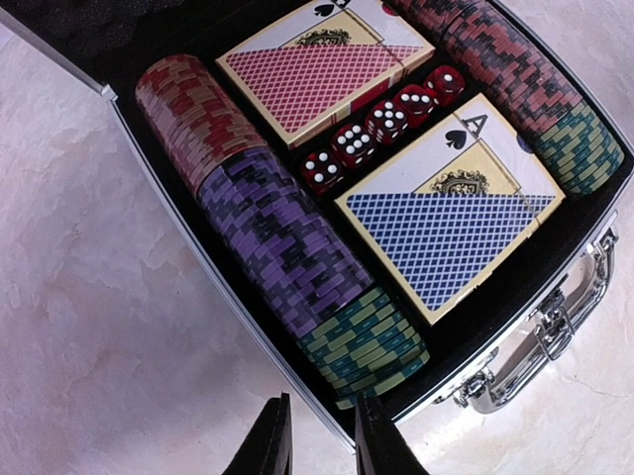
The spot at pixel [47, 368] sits 165mm from the camera.
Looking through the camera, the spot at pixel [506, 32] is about 129mm away.
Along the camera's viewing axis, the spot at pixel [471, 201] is 137mm out.
